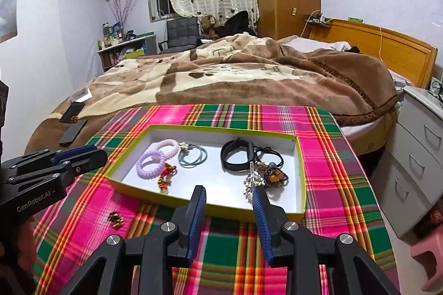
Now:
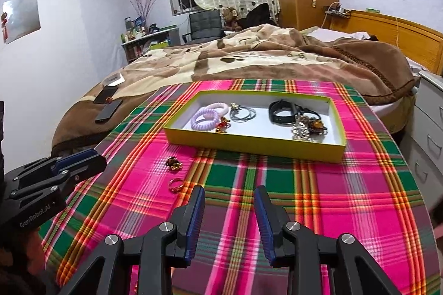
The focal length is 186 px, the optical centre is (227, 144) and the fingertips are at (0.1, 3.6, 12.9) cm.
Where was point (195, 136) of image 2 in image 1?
[135, 190]
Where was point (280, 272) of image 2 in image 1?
out of view
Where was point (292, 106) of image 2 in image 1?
[249, 147]
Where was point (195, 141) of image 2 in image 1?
[136, 194]
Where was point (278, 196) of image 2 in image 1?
[216, 269]
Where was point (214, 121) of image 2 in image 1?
[159, 166]
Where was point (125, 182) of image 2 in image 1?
[74, 232]
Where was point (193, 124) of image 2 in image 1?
[138, 168]
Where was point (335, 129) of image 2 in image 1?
[297, 179]
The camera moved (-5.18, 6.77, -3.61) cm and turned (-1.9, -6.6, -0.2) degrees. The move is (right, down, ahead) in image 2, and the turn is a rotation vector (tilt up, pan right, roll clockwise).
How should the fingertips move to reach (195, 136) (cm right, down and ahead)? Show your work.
Match in image 1: (135, 190)
Lens distortion: too large to triangulate
Depth: about 27.8 cm
Right of the camera: about -4.9 cm
Down from the camera: about -1.3 cm
Offset = (right, down, depth) - fingertips = (-4.9, -1.3, 27.8) - (0.1, 3.6, 12.9) = (-5.0, -4.9, 14.9) cm
Between the fingers? no
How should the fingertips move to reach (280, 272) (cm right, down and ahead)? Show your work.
Match in image 1: out of view, so can't triangulate
Depth: about 13.7 cm
Right of the camera: about 4.9 cm
Down from the camera: about 11.8 cm
Offset = (right, down, depth) - fingertips = (4.9, 11.8, 13.7) - (0.1, 3.6, 12.9) = (4.8, 8.2, 0.8) cm
Between the fingers? no
